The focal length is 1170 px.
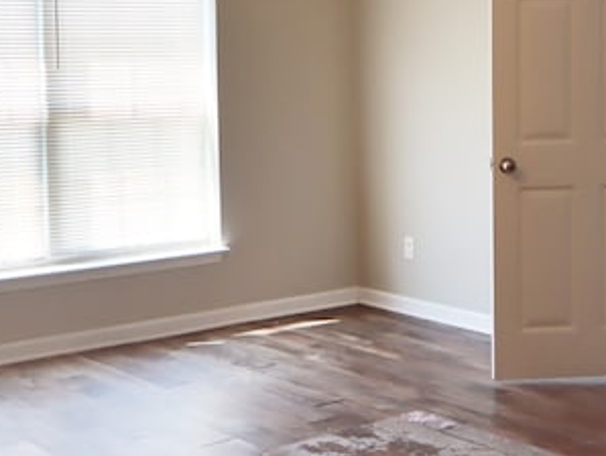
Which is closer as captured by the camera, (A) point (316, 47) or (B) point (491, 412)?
(B) point (491, 412)

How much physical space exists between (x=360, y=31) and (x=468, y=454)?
3.08 meters

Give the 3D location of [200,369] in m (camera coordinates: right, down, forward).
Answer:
(-0.46, 0.63, 5.33)

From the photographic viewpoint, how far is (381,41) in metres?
6.40

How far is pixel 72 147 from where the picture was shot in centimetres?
568

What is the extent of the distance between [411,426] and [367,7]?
2.82 meters

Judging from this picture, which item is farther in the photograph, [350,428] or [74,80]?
[74,80]

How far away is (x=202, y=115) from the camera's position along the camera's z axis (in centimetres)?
610

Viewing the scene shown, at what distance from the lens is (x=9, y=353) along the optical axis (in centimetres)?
553

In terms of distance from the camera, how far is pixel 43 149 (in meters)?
5.59

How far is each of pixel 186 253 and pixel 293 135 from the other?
898mm

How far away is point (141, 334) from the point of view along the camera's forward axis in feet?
19.4

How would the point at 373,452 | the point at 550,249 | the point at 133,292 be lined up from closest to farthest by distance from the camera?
the point at 373,452
the point at 550,249
the point at 133,292

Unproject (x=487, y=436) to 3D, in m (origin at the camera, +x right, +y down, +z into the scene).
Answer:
(0.67, 0.75, 4.28)

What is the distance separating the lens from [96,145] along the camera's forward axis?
5.76 metres

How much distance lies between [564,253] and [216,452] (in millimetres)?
1712

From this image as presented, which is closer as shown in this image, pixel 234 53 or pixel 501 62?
pixel 501 62

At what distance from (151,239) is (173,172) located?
0.36 metres

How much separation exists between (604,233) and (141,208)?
2.34 m

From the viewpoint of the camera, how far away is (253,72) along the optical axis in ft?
20.2

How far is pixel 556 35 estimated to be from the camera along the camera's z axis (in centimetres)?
476

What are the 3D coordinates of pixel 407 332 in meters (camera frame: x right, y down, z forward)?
(0.53, 0.53, 5.97)

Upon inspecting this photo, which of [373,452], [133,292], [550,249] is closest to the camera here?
[373,452]
